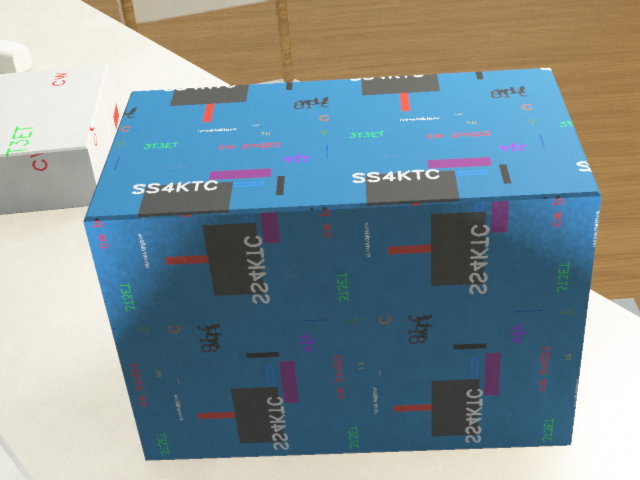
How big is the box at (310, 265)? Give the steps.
Actual size ≈ 11.9 cm
Edge pixels: (97, 273), (593, 255)
Size in the image = √((593 - 97)² + (273 - 255)²) = 496 px
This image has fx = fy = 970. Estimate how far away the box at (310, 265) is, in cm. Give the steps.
Depth = focal length · actual size / size in the image = 970 · 11.9 / 496 = 23.3 cm
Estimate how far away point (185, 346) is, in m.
0.25
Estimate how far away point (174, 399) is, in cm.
25.9
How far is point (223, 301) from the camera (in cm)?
23.9
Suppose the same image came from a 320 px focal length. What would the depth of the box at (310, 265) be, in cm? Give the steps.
Depth = focal length · actual size / size in the image = 320 · 11.9 / 496 = 7.7 cm
